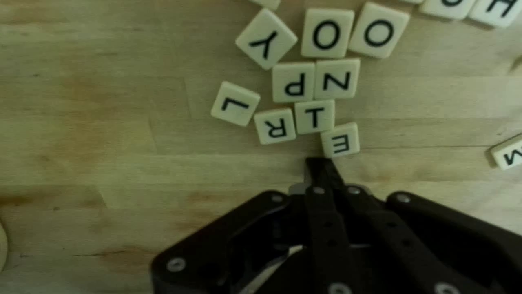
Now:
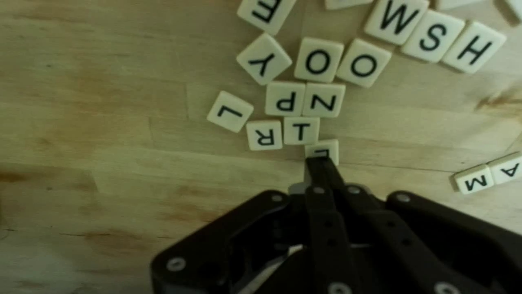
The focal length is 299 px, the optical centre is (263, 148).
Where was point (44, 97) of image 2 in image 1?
[36, 110]
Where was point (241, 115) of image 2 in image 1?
[247, 106]
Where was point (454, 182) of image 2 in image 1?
[491, 157]
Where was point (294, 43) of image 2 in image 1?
[298, 17]
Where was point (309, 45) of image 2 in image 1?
[315, 17]
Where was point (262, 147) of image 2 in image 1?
[274, 140]
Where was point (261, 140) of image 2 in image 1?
[272, 132]
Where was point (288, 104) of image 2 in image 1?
[297, 88]
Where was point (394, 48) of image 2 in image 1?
[412, 9]
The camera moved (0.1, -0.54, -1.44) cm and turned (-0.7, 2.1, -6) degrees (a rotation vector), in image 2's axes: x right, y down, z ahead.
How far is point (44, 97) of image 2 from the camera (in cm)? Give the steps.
In image 1: (36, 110)
Lens distortion: small
With the camera's turn undone = (36, 110) rotated by (0.7, -2.1, 6) degrees = (23, 80)
Shift in x = 23 - 44 = -21 px
Pixels from centre = 23 - 263 = -240 px
Depth = (focal length * move right - pixels from centre * move ahead) / shift = (299 * 0.1 - (-240) * (-1.44)) / (-21) = (29.9 - 345.6) / (-21) = -315.7 / (-21) = 15.0 cm
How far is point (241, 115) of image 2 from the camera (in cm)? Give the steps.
In image 1: (247, 106)
Lens distortion: small
With the camera's turn undone = (247, 106) rotated by (0.7, -2.1, 6) degrees = (241, 100)
Shift in y = 100 - 115 = -15 px
Pixels from centre = 100 - 148 = -48 px
Depth = (focal length * move down - pixels from centre * move ahead) / shift = (299 * (-0.54) - (-48) * (-1.44)) / (-15) = (-161.46 - 69.12) / (-15) = -230.58 / (-15) = 15.4 cm
